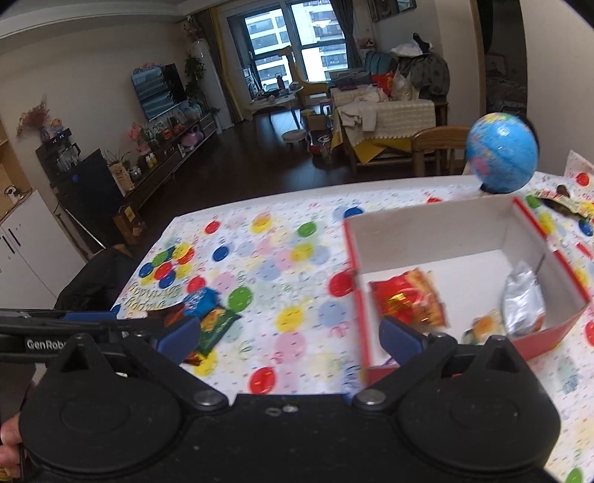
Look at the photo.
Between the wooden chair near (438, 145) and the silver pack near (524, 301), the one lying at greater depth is the wooden chair.
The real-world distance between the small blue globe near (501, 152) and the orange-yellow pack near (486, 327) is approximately 0.27 m.
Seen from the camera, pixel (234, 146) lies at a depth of 3.52 m.
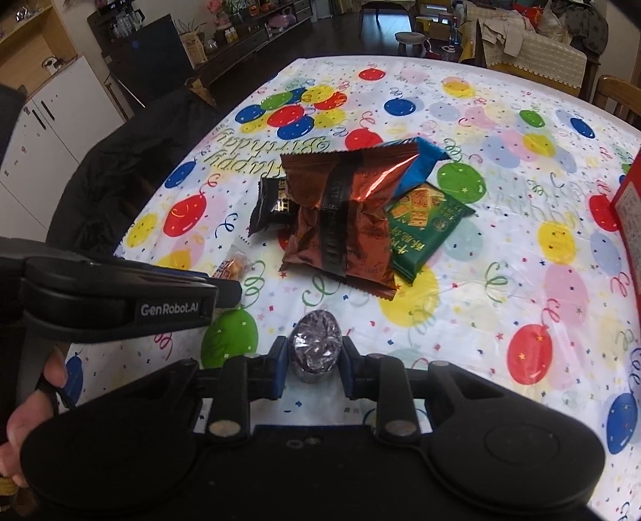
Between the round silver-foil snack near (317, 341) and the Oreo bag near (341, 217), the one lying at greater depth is the Oreo bag.
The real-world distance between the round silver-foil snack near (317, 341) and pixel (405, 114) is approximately 0.29 m.
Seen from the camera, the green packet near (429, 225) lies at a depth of 0.20 m.
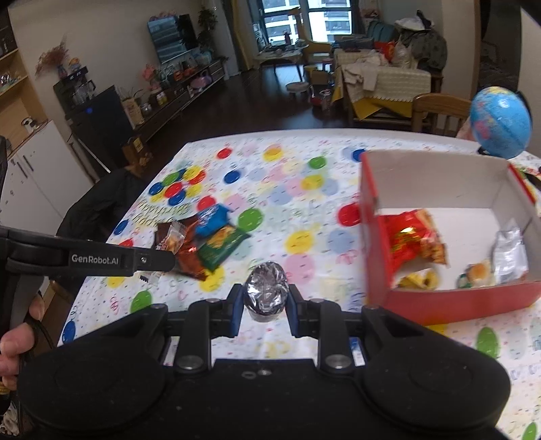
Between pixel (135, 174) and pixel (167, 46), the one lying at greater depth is pixel (167, 46).
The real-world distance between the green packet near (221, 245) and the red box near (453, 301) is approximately 0.33 m.
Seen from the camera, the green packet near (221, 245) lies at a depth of 0.39 m.
